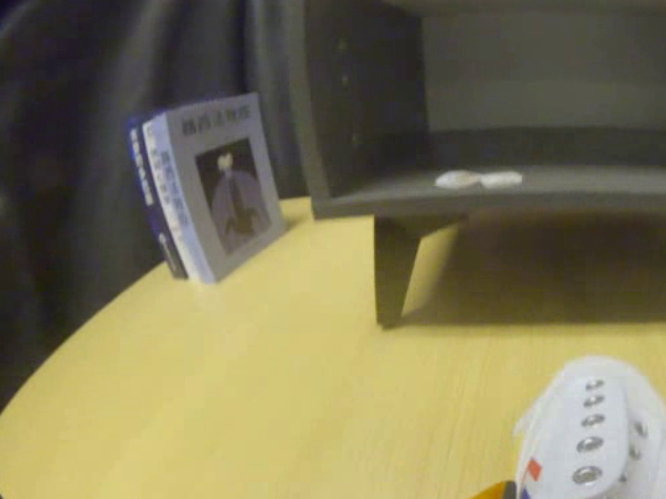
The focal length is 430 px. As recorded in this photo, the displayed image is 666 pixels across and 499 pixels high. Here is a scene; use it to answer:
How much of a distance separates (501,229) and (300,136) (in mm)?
272

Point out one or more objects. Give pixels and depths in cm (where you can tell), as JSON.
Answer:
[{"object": "grey shoe cabinet", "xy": [559, 190], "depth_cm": 22.5}, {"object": "light wooden tabletop", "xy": [245, 421], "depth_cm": 29.2}, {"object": "white sneaker", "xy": [608, 454]}]

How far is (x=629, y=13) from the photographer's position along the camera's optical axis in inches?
13.15

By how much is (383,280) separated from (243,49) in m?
0.781

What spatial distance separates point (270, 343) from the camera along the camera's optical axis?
37.4 cm

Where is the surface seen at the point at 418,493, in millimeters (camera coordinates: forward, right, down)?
(198, 34, 149)

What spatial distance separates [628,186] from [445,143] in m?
0.217

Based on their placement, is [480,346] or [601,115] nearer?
[480,346]

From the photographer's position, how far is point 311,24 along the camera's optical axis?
24.6 cm

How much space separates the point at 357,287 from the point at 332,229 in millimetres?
181

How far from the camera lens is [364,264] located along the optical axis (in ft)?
1.513

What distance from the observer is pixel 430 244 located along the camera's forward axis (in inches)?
17.69

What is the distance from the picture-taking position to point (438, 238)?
1.503 feet

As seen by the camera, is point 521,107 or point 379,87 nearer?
point 379,87

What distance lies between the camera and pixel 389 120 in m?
0.382

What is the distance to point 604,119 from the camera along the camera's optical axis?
41.5cm

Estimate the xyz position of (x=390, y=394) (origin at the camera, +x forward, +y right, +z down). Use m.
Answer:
(0.275, 0.034, 0.110)

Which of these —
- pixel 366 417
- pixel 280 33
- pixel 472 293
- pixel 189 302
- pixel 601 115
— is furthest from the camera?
pixel 280 33
